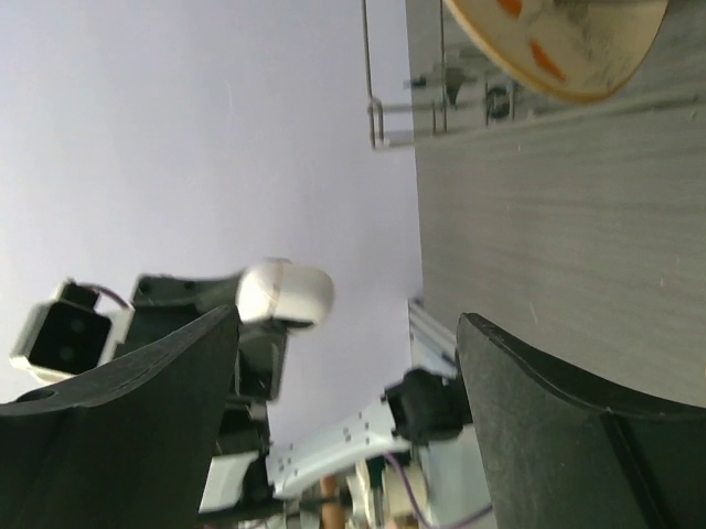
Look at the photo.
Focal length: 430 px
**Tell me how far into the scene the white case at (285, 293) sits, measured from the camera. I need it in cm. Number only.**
19.5

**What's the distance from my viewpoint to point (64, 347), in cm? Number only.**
25.7

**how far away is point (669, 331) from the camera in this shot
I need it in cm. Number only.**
32.7

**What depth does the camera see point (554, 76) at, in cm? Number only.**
21.7

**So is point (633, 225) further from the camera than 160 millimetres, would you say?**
Yes

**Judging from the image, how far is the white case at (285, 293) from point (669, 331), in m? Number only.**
0.305

